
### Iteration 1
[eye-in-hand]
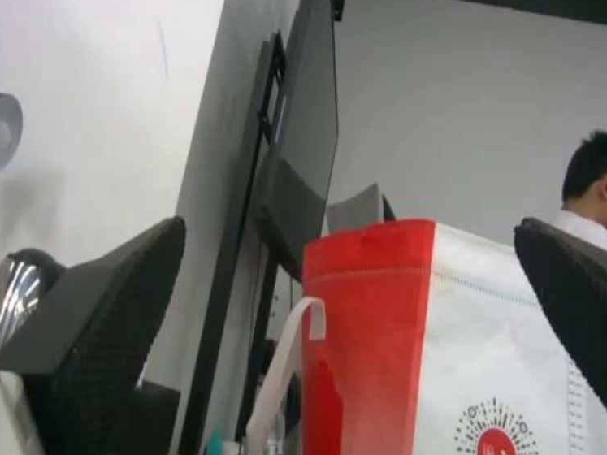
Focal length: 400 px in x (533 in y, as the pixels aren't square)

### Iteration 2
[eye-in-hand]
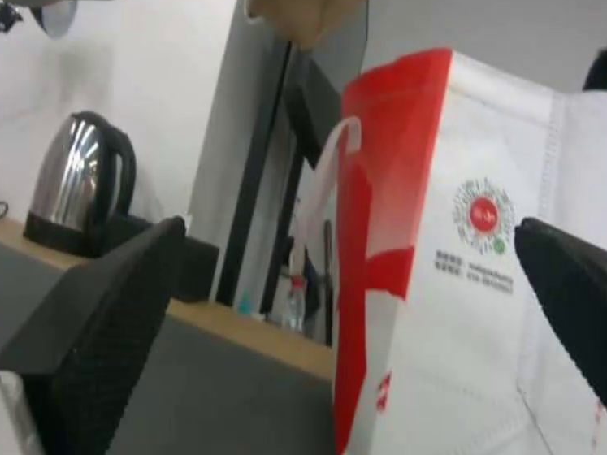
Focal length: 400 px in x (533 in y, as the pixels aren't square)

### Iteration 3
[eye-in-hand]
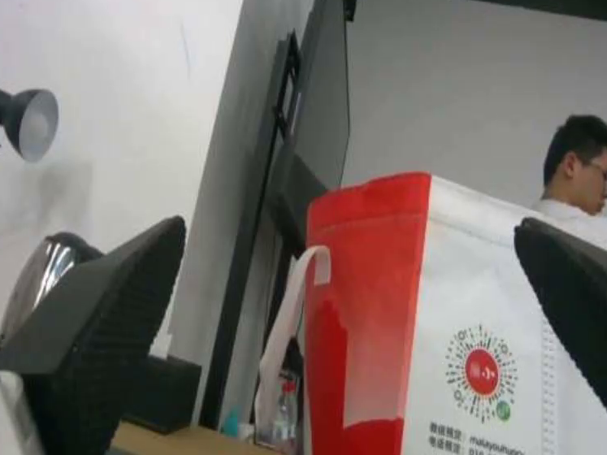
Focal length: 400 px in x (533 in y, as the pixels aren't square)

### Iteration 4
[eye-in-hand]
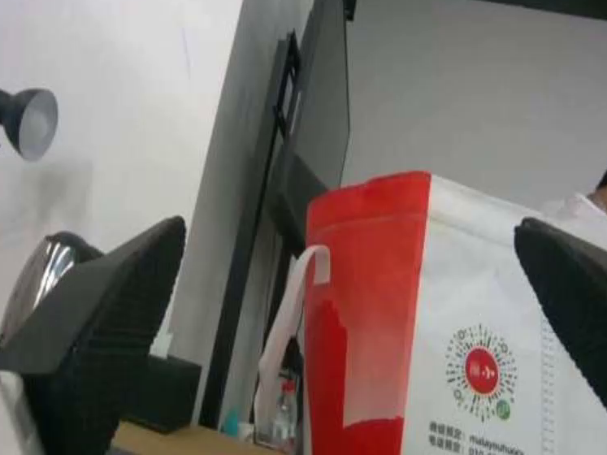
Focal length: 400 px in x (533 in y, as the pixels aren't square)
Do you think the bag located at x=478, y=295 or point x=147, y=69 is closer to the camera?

the bag located at x=478, y=295

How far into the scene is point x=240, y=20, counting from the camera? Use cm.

approx. 99.9 cm

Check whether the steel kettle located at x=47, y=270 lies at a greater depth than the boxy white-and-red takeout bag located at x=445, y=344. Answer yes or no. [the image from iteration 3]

yes

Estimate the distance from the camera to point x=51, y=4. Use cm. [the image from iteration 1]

approx. 97.4 cm

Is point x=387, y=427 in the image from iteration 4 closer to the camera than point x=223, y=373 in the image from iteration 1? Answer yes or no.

yes

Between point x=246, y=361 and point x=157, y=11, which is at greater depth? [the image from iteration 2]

point x=157, y=11

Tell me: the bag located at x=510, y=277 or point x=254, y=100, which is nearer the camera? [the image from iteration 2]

the bag located at x=510, y=277

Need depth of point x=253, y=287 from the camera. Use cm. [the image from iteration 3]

approx. 124.3 cm

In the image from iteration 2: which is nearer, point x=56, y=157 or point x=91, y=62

point x=56, y=157

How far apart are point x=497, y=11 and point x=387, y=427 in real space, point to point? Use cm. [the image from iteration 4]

approx. 334.1 cm

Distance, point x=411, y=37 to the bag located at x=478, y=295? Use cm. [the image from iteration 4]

approx. 303.1 cm

